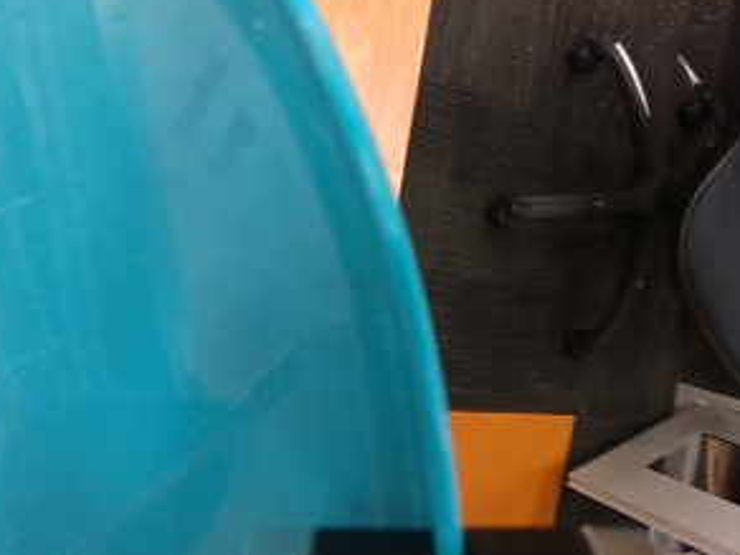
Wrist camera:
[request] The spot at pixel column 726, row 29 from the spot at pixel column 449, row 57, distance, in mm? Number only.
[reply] 788
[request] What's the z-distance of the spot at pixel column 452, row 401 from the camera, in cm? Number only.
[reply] 146.3
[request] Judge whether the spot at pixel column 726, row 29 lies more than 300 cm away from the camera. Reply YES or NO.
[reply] NO.
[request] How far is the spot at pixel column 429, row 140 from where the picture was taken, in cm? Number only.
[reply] 136.4
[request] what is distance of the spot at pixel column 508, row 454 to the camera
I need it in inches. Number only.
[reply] 61.6
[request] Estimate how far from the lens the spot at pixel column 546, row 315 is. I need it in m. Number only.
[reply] 1.568
